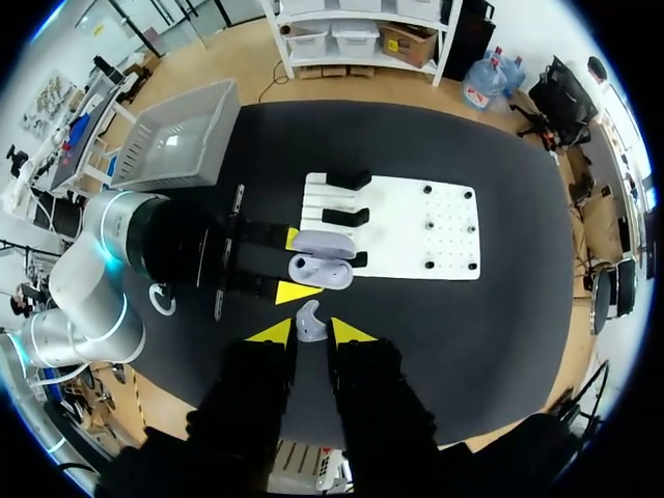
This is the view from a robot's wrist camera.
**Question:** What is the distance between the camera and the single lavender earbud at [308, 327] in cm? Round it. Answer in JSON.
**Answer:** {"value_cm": 10}

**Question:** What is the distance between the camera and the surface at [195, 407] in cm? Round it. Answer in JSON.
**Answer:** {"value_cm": 31}

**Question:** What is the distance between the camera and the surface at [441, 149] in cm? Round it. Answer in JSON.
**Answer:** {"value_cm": 33}

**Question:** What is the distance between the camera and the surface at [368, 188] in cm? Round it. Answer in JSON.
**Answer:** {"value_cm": 33}

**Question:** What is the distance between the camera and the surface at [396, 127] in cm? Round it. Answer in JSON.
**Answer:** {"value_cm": 35}

